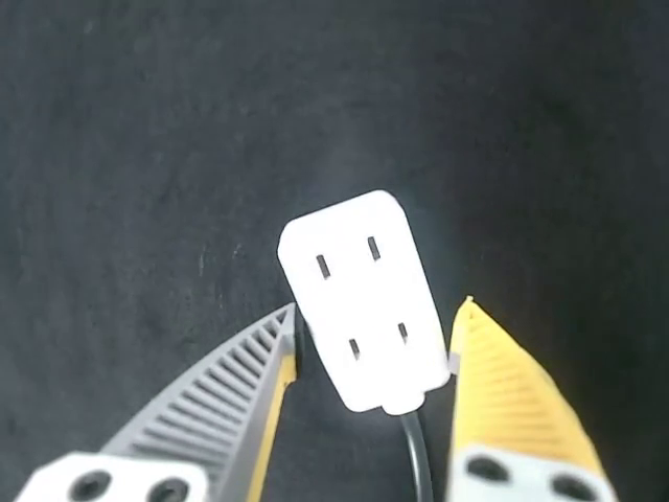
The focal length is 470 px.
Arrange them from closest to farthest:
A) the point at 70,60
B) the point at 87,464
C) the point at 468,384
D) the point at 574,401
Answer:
the point at 87,464 → the point at 468,384 → the point at 70,60 → the point at 574,401

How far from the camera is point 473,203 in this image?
133mm

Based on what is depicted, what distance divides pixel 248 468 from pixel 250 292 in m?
0.055

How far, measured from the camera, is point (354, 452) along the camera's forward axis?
13.9 centimetres

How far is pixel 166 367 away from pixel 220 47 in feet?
0.283

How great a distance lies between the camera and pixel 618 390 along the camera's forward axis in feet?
0.460

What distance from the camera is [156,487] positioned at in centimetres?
7.1

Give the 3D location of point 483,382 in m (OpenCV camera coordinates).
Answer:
(0.031, 0.027, 0.096)

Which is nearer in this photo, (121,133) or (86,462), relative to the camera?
(86,462)

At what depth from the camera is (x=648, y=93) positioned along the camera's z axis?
0.133 m

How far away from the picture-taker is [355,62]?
0.125 m

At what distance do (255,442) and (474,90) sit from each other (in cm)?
10.4

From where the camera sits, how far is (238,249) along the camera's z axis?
5.03 inches

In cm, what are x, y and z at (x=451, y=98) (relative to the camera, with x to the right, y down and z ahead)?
(3.2, -4.1, 12.9)

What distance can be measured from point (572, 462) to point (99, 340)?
0.114 m

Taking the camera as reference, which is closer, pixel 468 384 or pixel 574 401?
pixel 468 384

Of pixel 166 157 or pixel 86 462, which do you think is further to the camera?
pixel 166 157

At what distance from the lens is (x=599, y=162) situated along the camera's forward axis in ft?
0.439

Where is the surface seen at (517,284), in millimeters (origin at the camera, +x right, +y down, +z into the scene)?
(53, 10, 136)

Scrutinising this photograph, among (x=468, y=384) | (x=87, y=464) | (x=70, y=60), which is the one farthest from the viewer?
(x=70, y=60)

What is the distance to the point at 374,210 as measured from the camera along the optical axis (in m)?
0.115

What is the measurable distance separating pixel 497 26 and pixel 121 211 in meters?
0.111

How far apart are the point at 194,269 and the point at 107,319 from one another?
27 millimetres
